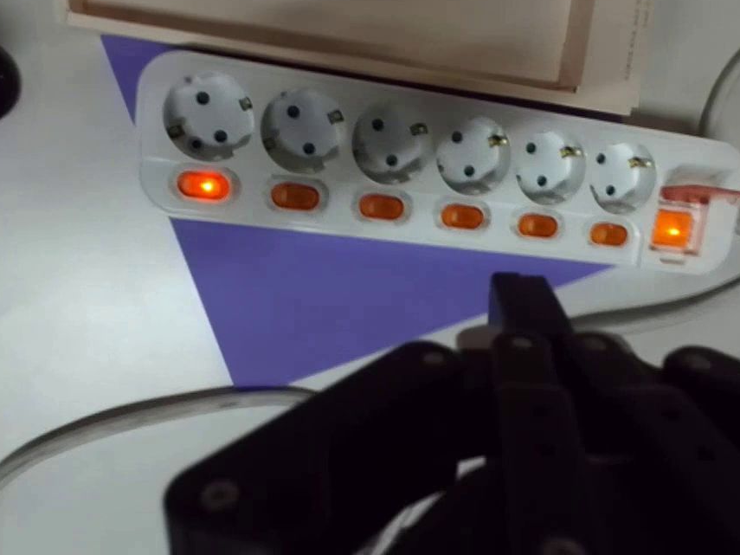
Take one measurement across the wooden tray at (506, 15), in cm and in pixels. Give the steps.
Actual size ≈ 27.8 cm
Edge pixels: (68, 22), (646, 22)
Size in pixels = 646 - 68 = 578 px
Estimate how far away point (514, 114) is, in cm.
31.5
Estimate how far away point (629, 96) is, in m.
0.34
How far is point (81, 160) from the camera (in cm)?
31.2
